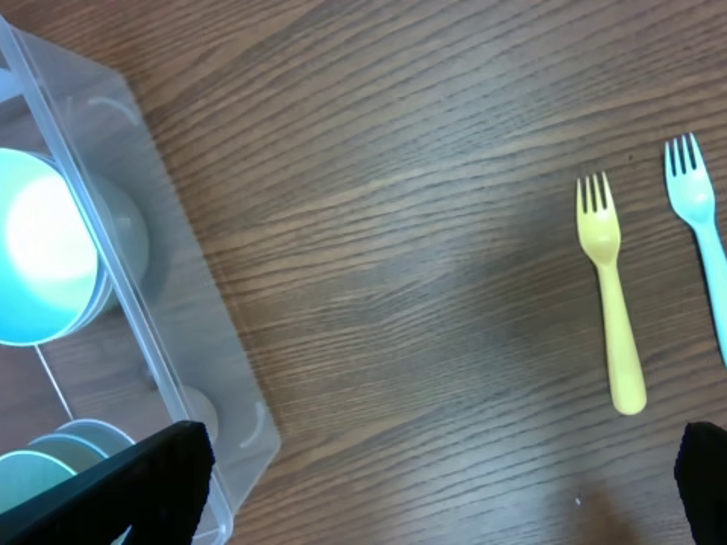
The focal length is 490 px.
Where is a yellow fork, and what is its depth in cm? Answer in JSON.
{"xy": [597, 220], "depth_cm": 30.9}
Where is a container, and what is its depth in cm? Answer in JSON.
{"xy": [44, 105], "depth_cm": 24.4}
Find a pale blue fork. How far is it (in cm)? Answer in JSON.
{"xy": [688, 179], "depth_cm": 29.7}
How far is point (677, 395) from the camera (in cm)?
32.6
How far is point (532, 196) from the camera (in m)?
0.318
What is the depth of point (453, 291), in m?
0.334
